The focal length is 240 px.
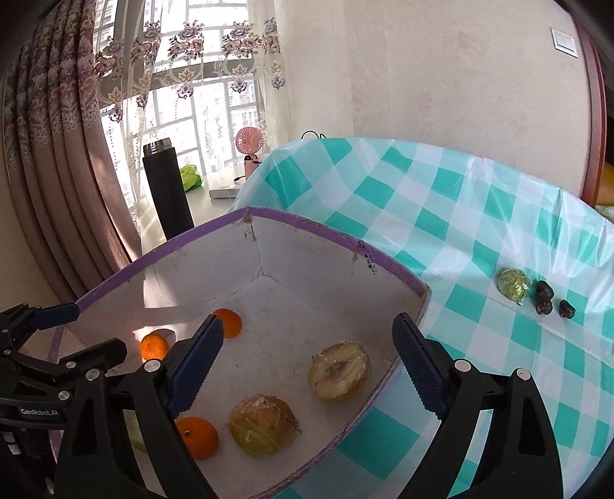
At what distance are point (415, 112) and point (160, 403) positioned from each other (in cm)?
98.5

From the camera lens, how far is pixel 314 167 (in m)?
0.337

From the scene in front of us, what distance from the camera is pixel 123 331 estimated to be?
224 mm

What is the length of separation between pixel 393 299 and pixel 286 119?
994 mm

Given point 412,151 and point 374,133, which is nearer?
point 412,151

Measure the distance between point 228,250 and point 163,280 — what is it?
9.7cm

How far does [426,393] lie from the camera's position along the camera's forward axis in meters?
0.068

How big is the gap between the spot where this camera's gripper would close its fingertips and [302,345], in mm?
145

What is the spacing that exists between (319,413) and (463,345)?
0.613 ft

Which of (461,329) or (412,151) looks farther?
(412,151)

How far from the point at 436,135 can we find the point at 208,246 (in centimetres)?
83.7

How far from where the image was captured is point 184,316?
287mm

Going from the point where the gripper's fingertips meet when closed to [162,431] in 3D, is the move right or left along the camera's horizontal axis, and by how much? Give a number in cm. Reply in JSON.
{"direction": "left", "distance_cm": 3.8}

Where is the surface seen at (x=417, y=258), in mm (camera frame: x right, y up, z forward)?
(165, -5, 332)

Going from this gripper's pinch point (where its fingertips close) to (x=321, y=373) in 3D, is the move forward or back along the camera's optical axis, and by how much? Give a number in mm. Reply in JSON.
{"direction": "forward", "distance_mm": 72}

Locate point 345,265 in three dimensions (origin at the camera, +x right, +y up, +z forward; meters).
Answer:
(0.037, -0.011, 0.236)

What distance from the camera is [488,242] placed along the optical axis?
1.093 feet

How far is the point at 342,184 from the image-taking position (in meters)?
0.373

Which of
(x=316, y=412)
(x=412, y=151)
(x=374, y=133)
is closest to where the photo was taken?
(x=316, y=412)

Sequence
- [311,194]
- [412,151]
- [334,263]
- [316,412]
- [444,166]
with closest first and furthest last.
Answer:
[316,412], [334,263], [311,194], [444,166], [412,151]

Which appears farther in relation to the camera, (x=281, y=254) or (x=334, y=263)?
(x=281, y=254)

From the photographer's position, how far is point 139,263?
8.92 inches

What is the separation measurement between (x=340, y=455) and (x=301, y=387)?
0.084 metres

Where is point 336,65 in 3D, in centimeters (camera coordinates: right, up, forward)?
(9.4, 64.3, 61.1)

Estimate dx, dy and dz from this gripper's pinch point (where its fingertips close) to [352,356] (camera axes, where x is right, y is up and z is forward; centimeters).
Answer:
(4.1, -6.0, 7.8)

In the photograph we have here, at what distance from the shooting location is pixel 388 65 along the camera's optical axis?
66.5 centimetres

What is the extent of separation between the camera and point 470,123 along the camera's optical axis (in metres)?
0.566
